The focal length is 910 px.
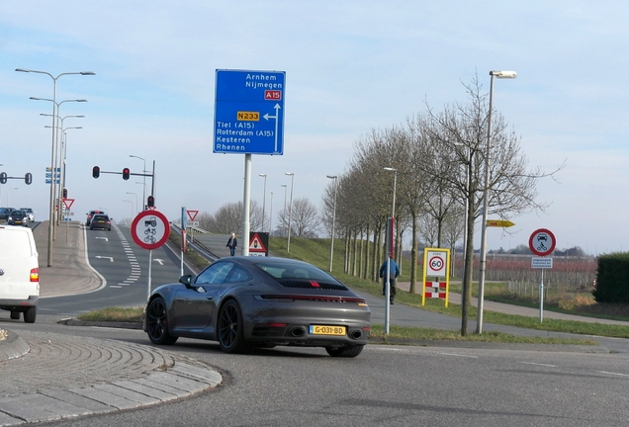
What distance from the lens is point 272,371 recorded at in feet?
33.0

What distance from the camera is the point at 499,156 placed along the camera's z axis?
33500 millimetres

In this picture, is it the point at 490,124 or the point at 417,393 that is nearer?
the point at 417,393

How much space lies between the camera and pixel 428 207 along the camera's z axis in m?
52.7

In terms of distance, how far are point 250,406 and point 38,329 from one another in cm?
1046

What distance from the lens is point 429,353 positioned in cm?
1441

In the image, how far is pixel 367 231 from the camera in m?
65.0

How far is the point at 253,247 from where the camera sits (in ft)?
91.2

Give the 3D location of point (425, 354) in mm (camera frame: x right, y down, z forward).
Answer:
(1720, 2179, 14023)

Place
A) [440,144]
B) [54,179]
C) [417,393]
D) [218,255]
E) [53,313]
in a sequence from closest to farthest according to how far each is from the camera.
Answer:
[417,393] → [53,313] → [440,144] → [54,179] → [218,255]

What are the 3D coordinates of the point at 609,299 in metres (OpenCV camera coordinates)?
(15.64, 4.58, 48.03)

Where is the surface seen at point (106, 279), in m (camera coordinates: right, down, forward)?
(-10.84, 3.42, 47.22)

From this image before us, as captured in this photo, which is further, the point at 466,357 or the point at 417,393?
the point at 466,357

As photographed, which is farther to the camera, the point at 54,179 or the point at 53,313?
the point at 54,179

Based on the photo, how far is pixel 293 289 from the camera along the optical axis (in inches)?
472

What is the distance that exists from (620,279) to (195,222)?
22.4 m

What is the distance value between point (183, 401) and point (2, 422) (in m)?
1.73

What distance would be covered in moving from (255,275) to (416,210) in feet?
126

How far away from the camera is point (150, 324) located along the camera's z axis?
14125mm

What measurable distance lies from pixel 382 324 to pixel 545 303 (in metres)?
31.4

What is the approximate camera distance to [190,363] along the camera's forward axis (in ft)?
32.7

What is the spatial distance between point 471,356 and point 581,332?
1352 centimetres

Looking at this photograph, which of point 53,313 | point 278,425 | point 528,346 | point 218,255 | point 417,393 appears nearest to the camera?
point 278,425
